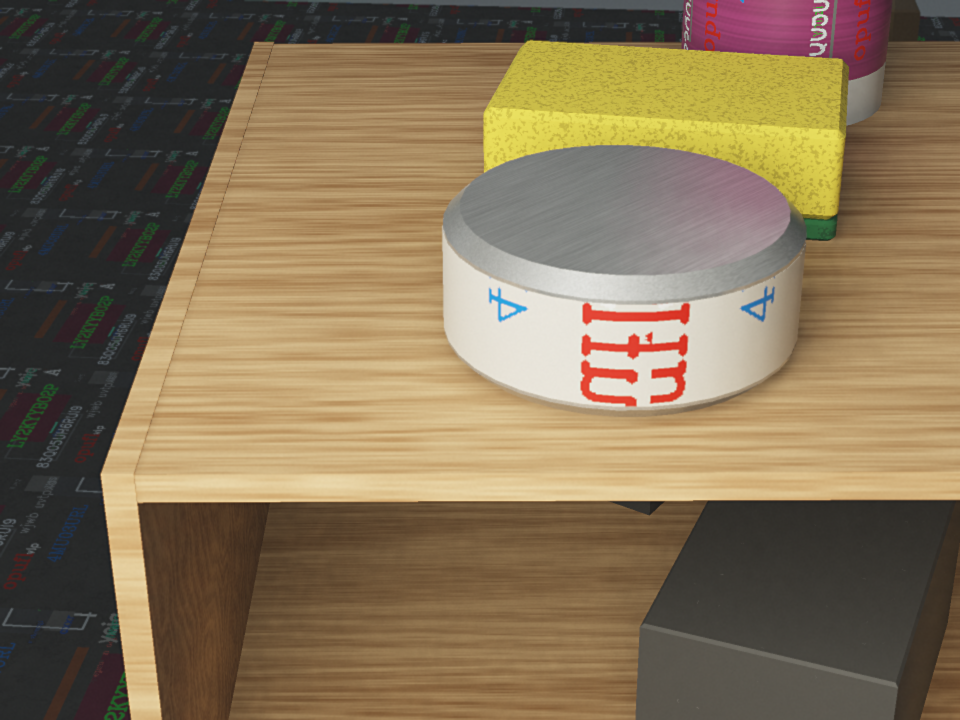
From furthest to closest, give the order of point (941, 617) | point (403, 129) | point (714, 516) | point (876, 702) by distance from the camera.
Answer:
point (403, 129), point (941, 617), point (714, 516), point (876, 702)

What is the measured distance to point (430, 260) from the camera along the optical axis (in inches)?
18.42

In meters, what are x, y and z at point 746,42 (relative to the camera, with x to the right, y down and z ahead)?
(0.082, -0.098, 0.542)

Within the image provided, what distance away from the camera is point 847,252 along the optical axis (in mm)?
471

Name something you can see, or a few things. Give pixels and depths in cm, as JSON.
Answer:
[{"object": "can", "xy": [622, 279], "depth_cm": 37.8}]

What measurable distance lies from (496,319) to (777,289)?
0.06 meters

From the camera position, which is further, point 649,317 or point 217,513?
point 217,513

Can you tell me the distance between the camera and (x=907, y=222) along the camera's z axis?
0.49 metres

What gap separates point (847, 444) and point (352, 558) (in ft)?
0.78

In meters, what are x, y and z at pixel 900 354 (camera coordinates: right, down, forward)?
(0.100, -0.001, 0.420)

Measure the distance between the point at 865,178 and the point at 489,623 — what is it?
17.8cm

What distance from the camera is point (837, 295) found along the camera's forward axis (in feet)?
1.47

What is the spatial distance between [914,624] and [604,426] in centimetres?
10.6

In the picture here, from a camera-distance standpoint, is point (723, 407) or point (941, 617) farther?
point (941, 617)

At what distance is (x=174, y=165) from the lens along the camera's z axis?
3974 mm

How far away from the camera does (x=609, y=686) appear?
1.718 ft

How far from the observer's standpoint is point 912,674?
1.481 ft

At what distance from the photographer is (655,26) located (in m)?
4.86
